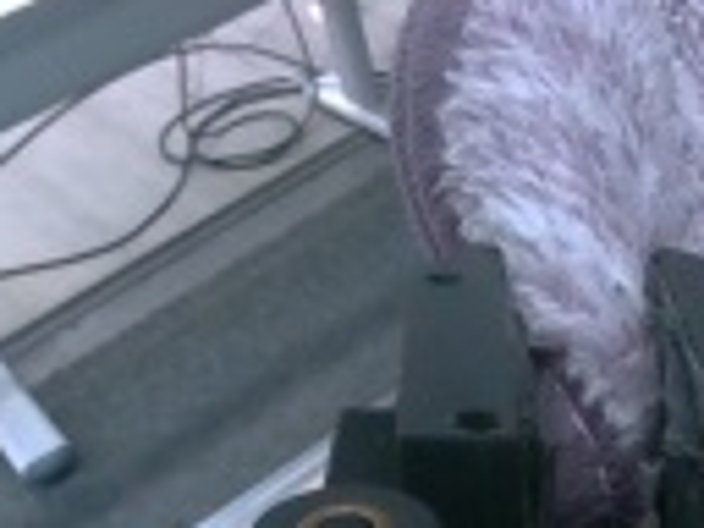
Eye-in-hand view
> Where along the depth axis is the spot at (602, 217), counting from the camera in m?
Approximately 0.10 m.
> What's the depth of the spot at (129, 305) in this frame in m?
Approximately 1.77 m.
> Does the spot at (35, 250) fall at a range of less than 0.99 m from the camera?
No.
> Which has more distance from the camera: the spot at (195, 112) or the spot at (52, 74)?
The spot at (195, 112).
> Guess how far the spot at (68, 222) is from the lens. In m, please.
Approximately 2.00 m.
> So how far away from us is the spot at (24, 470) in this picture in m?
Approximately 1.48 m.
